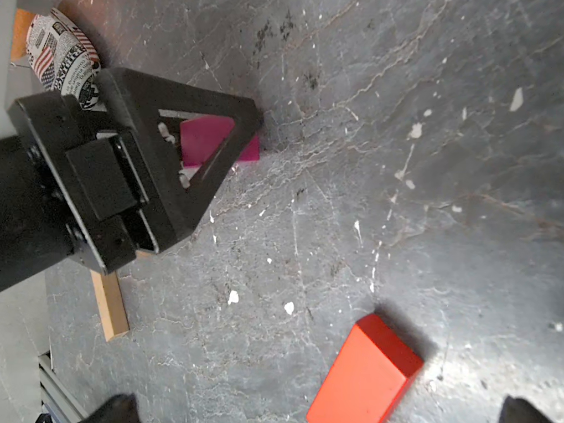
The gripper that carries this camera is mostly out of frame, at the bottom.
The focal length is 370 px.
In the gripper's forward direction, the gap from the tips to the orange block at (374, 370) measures 5 centimetres.
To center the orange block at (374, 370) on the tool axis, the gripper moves 2 centimetres to the right and 4 centimetres down.
